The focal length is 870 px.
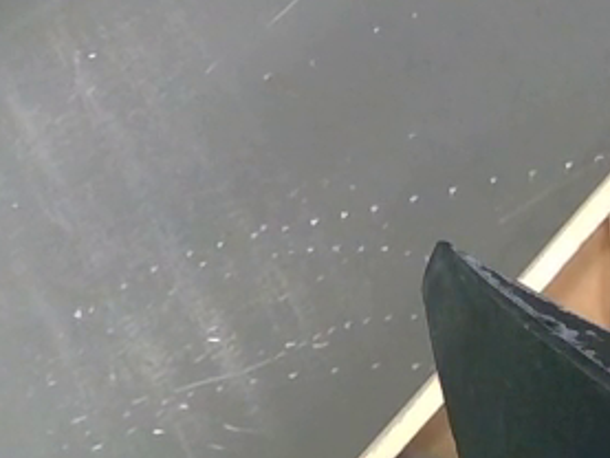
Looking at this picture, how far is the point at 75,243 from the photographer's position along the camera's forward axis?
13.85 inches

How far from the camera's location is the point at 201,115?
356 mm

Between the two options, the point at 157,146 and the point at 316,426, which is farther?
the point at 157,146

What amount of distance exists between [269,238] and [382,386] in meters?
0.070

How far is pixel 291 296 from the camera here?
34.0 centimetres

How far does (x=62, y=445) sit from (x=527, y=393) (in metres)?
0.264

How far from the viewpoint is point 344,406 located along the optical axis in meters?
0.332

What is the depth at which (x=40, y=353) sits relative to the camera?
345mm

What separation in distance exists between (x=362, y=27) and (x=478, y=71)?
50 millimetres

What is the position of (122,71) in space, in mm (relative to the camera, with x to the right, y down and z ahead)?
(-79, -68, 363)

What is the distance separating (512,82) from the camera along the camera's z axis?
346 mm

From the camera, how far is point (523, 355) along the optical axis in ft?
0.378

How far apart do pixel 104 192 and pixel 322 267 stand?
0.313ft

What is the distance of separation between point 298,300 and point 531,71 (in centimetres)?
12.7

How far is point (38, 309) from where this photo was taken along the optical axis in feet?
1.143

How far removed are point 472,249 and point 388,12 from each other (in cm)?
10.2

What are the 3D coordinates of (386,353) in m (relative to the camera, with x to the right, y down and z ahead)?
(0.029, 0.046, 0.334)

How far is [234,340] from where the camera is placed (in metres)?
0.340

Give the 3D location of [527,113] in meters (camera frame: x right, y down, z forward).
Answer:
(0.085, -0.045, 0.344)
